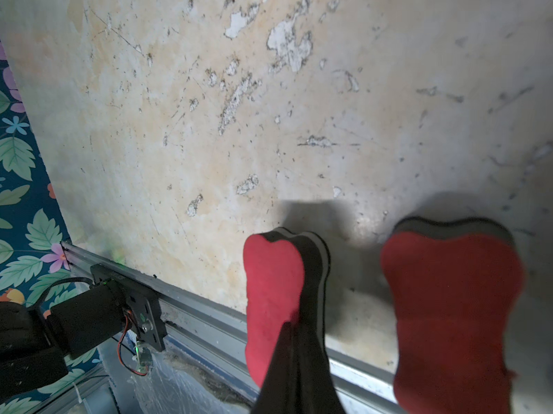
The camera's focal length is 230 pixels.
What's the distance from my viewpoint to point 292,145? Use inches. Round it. About 4 inches from the camera.
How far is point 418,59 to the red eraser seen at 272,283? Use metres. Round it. 0.09 metres
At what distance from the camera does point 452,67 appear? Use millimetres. Its depth is about 68 millimetres.
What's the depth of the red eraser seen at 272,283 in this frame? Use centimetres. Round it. Maybe 10 centimetres.
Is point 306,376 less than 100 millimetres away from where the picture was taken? Yes.
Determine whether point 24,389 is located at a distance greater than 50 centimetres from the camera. No.
